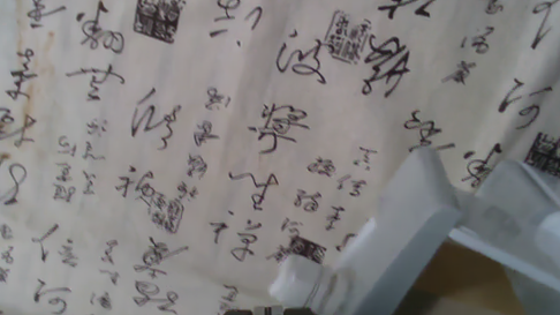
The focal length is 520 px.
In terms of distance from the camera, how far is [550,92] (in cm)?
36.0

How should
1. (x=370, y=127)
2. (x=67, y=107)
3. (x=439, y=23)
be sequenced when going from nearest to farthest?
1. (x=439, y=23)
2. (x=370, y=127)
3. (x=67, y=107)

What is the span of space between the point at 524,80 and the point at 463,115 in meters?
0.045

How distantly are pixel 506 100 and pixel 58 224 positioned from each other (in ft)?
1.214

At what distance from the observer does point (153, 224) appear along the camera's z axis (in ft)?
1.429

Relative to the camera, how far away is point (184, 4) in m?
0.375

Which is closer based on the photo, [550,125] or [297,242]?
[550,125]

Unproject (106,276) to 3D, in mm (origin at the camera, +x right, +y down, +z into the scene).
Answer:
(-153, 105, 458)

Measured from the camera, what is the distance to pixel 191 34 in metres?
0.382

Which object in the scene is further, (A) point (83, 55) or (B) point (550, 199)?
(A) point (83, 55)

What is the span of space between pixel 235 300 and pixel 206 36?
22.2cm

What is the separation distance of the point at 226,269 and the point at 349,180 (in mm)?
132

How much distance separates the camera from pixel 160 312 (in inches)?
18.16

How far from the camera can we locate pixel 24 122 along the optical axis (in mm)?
423

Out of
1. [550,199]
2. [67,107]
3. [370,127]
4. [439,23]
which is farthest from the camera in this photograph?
[67,107]

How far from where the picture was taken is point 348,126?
0.386 metres

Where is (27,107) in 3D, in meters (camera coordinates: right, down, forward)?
(-0.203, -0.040, 0.419)

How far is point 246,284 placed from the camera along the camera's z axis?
44.0 centimetres

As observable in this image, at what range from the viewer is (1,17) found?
39.8 cm

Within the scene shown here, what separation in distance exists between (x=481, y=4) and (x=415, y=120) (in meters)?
0.087

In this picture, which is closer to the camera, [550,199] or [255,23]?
[550,199]

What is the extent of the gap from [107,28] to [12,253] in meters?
0.226

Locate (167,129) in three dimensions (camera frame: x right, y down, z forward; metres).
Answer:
(-0.088, -0.022, 0.408)
